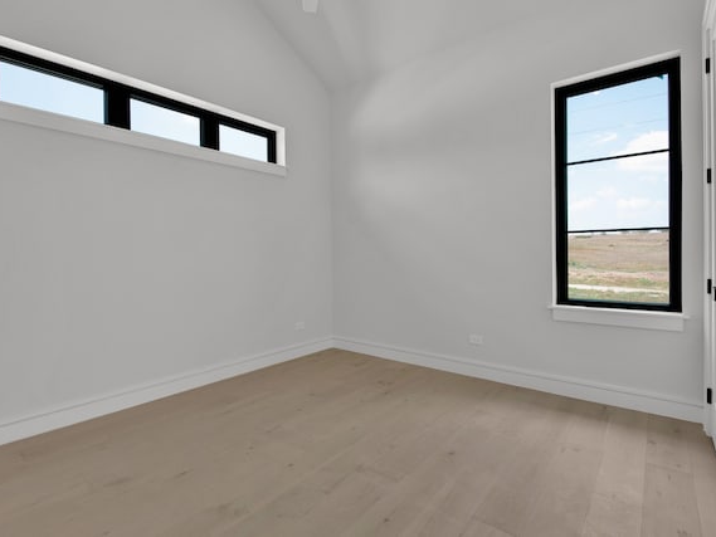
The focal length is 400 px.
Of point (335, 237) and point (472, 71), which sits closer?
point (472, 71)

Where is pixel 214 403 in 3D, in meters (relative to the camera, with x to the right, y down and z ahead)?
(-1.13, 1.06, 3.11)

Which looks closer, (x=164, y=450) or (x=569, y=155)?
(x=164, y=450)

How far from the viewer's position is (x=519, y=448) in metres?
2.35

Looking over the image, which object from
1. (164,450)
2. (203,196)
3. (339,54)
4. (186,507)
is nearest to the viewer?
(186,507)

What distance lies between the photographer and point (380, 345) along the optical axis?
4.42 metres

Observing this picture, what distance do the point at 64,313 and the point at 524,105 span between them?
3.90m

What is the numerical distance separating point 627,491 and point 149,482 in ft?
7.76

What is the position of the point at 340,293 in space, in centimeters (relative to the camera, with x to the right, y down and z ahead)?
(-22, 31, 481)

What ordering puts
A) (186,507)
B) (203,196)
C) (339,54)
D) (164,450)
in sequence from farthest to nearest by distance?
(339,54), (203,196), (164,450), (186,507)

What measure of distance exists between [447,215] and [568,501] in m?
2.60

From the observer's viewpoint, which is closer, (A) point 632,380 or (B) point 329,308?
(A) point 632,380

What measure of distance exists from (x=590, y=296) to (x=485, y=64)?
88.2 inches

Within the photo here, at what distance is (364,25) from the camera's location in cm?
396

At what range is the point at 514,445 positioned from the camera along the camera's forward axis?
238 centimetres

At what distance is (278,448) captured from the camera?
7.80 ft

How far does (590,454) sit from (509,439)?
0.44 m

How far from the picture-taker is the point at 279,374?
384cm

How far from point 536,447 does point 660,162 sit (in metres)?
2.18

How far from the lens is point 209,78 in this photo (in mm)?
3616

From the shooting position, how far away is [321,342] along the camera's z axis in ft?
15.5

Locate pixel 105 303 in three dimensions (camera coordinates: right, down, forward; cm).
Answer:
(-187, 26, 292)

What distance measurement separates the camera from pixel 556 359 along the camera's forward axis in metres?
3.25
